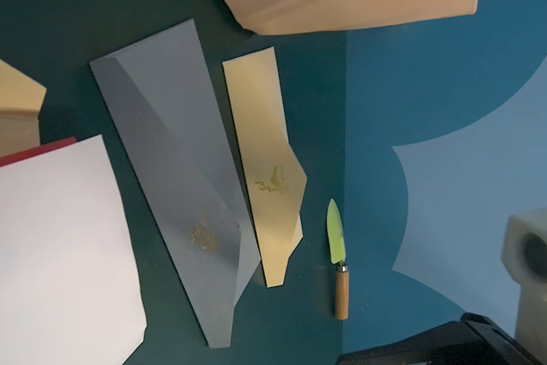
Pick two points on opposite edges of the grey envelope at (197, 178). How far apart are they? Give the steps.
Real span ~ 21.9 cm
Endpoints: (140, 41), (244, 287)
Apparent span = sqrt((244 - 140)**2 + (287 - 41)**2) = 267 px
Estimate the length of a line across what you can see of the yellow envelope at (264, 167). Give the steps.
Real span ~ 5.0 cm
Endpoints: (244, 172), (298, 161)
Apparent span = sqrt((298 - 244)**2 + (172 - 161)**2) = 55 px
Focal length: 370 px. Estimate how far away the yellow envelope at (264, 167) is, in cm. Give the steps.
Depth = focal length * real span / apparent span = 370 * 5.0 / 55 = 33.6 cm
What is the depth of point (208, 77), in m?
0.290
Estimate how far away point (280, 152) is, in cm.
33.7
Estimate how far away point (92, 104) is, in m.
0.203
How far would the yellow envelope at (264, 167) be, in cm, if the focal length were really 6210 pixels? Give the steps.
Depth = focal length * real span / apparent span = 6210 * 5.0 / 55 = 564.5 cm
